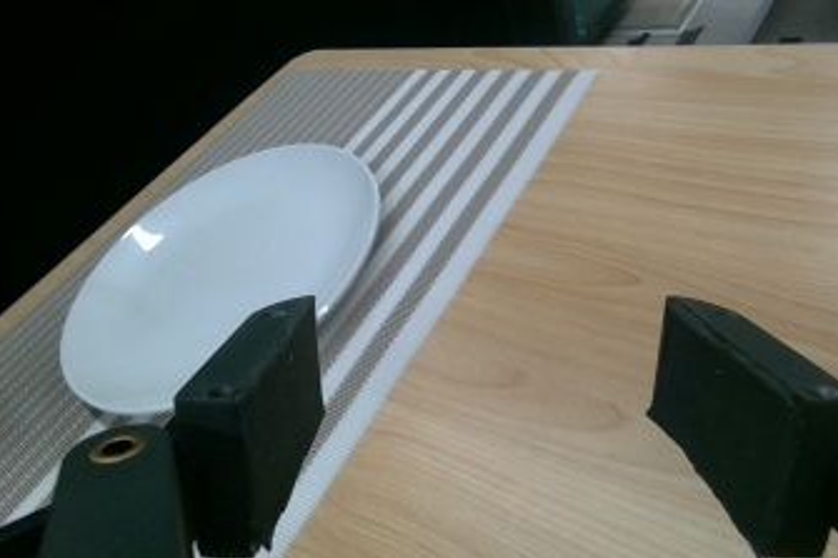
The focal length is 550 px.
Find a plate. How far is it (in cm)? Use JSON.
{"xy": [256, 238], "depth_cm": 34.4}
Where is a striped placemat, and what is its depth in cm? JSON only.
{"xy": [451, 131], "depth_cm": 35.3}
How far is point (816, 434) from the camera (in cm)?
6.6
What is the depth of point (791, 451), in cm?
6.7
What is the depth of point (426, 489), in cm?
20.3
